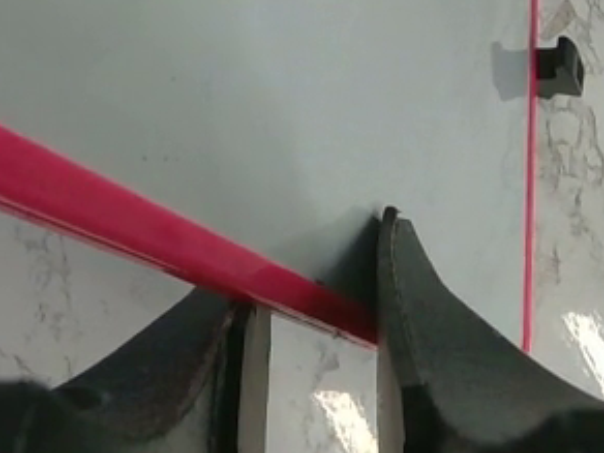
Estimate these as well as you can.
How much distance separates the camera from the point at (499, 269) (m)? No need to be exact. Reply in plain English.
0.29m from the camera.
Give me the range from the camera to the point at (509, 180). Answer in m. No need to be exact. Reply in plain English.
Depth: 0.30m.
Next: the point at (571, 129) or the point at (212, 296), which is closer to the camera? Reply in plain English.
The point at (212, 296), I think.
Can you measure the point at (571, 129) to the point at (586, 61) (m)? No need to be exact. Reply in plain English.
Roughly 0.03m in a straight line.
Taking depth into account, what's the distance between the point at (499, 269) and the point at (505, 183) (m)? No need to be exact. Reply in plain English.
My estimate is 0.03m.
